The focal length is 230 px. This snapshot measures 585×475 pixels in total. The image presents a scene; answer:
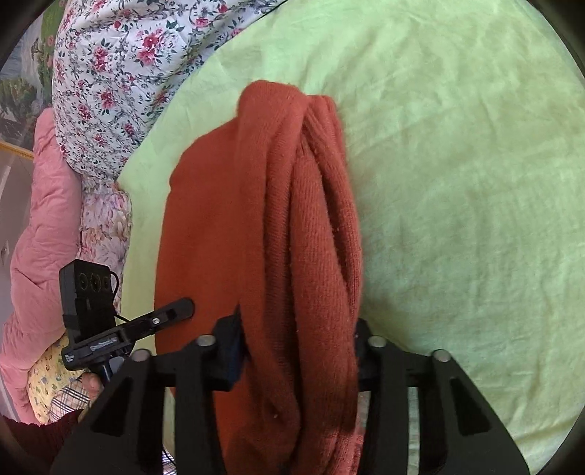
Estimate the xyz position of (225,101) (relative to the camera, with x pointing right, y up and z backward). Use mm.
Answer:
(-78, 168, -224)

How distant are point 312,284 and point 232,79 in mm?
245

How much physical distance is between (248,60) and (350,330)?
0.250 m

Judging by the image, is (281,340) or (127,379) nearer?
(127,379)

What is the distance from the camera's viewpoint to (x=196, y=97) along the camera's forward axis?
242 mm

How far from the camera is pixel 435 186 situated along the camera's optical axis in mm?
87

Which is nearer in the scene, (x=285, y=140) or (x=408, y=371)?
(x=408, y=371)

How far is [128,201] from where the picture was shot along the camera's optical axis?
54.8 centimetres

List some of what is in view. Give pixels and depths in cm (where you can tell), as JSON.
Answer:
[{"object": "pink quilt", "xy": [40, 227]}, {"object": "floral bedspread", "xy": [121, 73]}, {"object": "lime-green sheet", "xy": [457, 183], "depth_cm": 7.9}]

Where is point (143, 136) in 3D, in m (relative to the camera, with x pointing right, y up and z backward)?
(-0.320, 0.233, -0.378)

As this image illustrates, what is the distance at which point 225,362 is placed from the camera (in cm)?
7.3

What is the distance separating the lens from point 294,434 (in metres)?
0.072

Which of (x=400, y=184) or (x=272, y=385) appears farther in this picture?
(x=400, y=184)

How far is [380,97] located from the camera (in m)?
0.113

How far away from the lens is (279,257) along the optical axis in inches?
3.46

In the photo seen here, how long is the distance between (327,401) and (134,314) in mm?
550

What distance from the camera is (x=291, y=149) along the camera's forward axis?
98 millimetres
